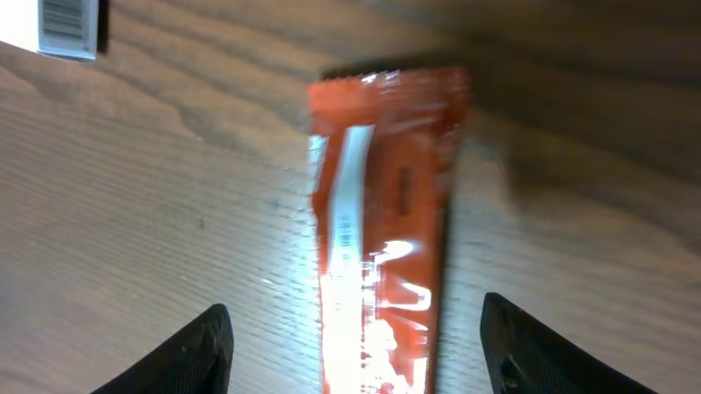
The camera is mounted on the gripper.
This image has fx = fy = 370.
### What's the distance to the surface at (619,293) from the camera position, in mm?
That's 118 mm.

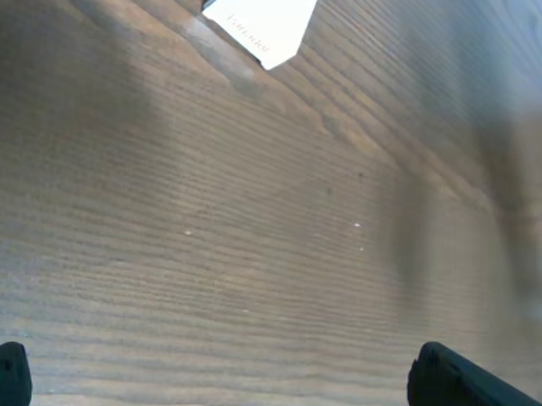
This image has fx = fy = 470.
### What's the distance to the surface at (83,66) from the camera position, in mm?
That's 196 mm.

